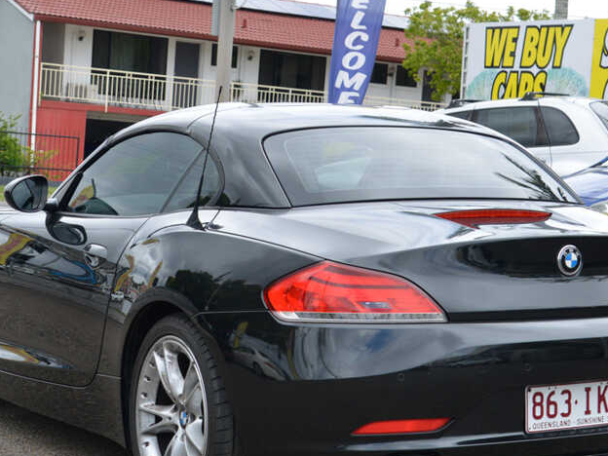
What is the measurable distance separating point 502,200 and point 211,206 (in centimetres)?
106

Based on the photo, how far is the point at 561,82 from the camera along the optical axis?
19407 mm

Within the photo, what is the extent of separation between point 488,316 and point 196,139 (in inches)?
59.2

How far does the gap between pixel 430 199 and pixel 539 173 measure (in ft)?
2.50

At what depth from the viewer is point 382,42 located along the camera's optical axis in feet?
147

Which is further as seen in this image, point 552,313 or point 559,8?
point 559,8

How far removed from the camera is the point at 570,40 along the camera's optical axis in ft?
63.2

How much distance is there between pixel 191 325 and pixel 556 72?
16.2 metres

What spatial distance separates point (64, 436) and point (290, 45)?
121 feet

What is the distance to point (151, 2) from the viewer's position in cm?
4182

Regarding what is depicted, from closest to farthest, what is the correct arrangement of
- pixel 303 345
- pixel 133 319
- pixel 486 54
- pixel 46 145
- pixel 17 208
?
pixel 303 345, pixel 133 319, pixel 17 208, pixel 486 54, pixel 46 145

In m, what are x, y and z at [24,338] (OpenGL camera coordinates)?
(-1.16, -0.46, -5.25)

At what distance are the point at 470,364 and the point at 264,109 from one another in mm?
1635

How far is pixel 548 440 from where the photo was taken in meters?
3.90

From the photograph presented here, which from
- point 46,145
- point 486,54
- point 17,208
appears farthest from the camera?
point 46,145

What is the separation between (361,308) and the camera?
3747mm

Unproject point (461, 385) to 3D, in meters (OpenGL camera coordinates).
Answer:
(0.47, -0.47, -3.75)

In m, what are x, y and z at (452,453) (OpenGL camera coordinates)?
(0.45, -0.68, -3.78)

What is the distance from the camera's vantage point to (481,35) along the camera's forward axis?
20912 mm

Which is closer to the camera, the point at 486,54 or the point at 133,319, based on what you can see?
the point at 133,319

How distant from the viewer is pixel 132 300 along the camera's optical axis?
4.43m

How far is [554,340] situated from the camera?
12.6 ft

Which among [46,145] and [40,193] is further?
[46,145]
